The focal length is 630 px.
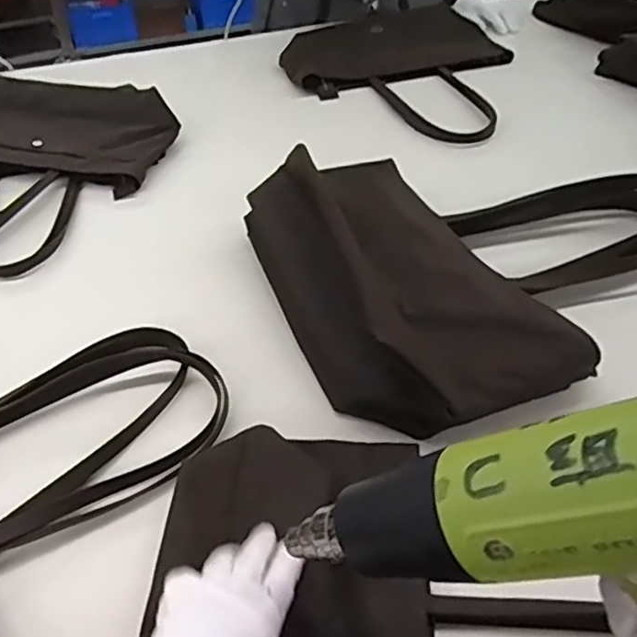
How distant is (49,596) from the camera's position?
18.39 inches

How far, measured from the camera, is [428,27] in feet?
4.28

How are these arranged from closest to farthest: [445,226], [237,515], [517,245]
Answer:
[237,515], [445,226], [517,245]

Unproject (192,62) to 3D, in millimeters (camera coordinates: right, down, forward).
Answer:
(-250, -501, 1243)

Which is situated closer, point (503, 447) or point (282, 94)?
point (503, 447)

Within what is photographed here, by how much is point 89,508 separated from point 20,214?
0.49m

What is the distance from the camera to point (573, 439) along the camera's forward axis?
0.933ft

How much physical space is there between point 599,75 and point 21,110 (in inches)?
37.50

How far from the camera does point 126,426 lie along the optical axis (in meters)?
0.59

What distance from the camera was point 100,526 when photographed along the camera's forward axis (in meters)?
0.51

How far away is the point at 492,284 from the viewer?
661mm

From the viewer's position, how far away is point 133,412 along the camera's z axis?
603 mm

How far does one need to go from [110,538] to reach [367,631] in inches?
8.69

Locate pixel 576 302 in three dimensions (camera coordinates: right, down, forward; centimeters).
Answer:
(28.3, -1.6, 74.7)

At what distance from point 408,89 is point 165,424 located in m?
0.77

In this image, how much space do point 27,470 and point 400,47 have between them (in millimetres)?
1067

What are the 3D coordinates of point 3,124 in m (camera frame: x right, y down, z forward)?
(-0.505, -0.310, 0.973)

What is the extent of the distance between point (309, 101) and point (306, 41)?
0.621 ft

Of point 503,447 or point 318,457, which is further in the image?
point 318,457

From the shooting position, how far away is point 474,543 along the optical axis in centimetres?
30.1

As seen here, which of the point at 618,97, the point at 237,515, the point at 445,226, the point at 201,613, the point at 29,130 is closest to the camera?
the point at 201,613

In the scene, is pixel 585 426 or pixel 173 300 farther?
pixel 173 300

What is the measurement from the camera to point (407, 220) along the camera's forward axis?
0.77m
